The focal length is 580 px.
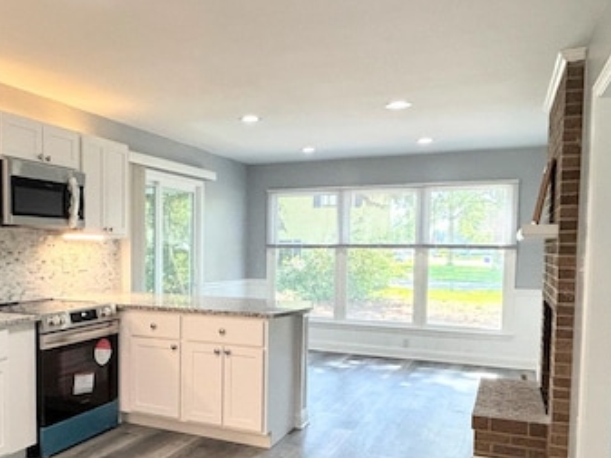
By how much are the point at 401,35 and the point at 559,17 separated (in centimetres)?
70

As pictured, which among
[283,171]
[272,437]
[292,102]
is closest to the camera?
[272,437]

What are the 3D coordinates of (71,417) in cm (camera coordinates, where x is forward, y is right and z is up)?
(341, -148, -119)

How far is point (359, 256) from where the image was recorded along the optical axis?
24.2 ft

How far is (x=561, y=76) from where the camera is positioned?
3760 millimetres

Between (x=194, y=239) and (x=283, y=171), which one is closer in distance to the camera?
(x=194, y=239)

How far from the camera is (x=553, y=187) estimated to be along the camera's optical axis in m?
4.05

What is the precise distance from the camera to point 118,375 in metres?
3.93

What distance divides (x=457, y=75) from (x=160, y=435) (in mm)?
3053

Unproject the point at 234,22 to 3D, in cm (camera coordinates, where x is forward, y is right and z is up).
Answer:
(291, -36, 99)

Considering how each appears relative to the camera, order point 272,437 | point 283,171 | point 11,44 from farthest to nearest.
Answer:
point 283,171, point 272,437, point 11,44

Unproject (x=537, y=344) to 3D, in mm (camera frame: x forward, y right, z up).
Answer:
(6603, 2427, -1271)

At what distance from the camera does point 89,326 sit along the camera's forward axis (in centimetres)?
362

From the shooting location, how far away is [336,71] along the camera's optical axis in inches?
148

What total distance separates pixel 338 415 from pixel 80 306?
2.15m

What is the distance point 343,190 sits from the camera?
7.42 meters

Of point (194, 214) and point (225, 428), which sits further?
point (194, 214)

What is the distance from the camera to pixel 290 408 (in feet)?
13.3

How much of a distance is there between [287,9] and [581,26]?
145cm

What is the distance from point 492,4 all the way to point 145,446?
309 centimetres

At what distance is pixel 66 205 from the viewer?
3.83 metres

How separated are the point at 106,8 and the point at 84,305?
76.7 inches

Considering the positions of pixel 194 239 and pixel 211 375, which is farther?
pixel 194 239
